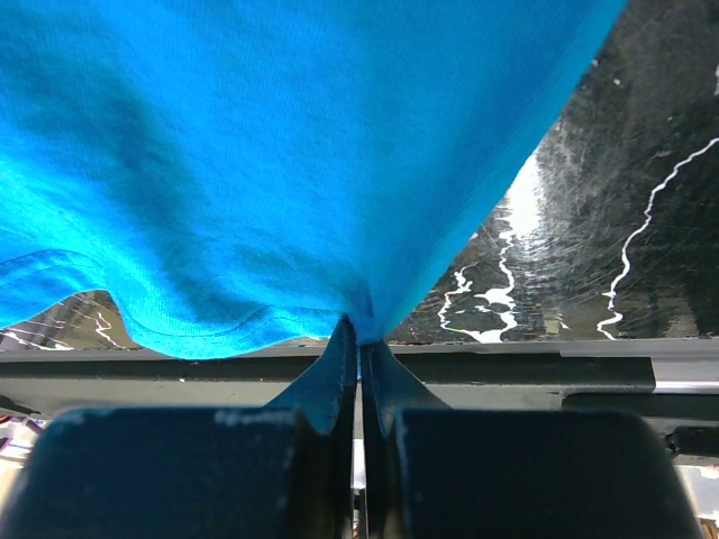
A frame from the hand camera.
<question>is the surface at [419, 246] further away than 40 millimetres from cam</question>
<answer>yes</answer>
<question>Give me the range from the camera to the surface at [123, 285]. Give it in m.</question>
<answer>The surface at [123, 285] sits about 0.113 metres away.</answer>
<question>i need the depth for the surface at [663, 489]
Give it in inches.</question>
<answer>It's 1.2 inches away.</answer>
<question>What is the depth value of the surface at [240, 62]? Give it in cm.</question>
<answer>About 6.8 centimetres.</answer>
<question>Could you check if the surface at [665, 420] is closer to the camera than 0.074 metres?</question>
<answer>no</answer>
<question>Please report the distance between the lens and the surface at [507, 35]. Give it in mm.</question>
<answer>Roughly 61 millimetres.</answer>
